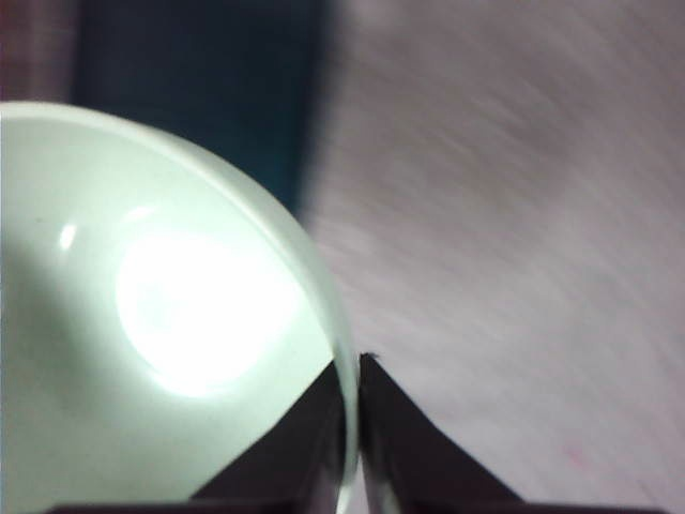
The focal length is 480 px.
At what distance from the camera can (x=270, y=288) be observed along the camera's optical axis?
14.4cm

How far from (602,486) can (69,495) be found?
24.5 cm

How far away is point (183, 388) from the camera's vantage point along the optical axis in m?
0.161

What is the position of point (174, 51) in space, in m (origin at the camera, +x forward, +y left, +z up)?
(0.272, 0.099, 0.114)

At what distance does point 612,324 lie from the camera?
0.240 metres

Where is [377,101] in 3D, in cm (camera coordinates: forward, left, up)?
(25.2, -1.3, 8.0)

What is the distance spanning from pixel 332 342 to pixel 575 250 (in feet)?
0.559

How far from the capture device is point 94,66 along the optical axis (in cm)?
28.6

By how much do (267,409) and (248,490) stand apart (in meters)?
0.082

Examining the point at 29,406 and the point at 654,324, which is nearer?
the point at 29,406

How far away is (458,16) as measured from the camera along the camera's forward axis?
0.236 metres

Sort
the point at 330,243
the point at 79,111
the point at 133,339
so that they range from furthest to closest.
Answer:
the point at 330,243 > the point at 133,339 > the point at 79,111

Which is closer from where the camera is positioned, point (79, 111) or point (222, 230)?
point (79, 111)

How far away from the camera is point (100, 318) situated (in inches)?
6.22

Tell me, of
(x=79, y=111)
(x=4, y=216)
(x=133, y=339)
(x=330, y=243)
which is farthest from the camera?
(x=330, y=243)

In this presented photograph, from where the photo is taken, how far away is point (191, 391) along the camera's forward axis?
0.161m

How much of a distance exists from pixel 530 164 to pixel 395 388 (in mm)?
171

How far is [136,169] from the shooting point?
0.444 feet

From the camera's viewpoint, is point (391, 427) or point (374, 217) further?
point (374, 217)

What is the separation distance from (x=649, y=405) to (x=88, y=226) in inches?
10.23

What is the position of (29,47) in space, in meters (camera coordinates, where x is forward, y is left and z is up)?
(0.297, 0.198, 0.128)

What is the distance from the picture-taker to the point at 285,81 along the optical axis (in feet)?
0.850

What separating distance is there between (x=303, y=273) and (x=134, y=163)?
2.29 inches
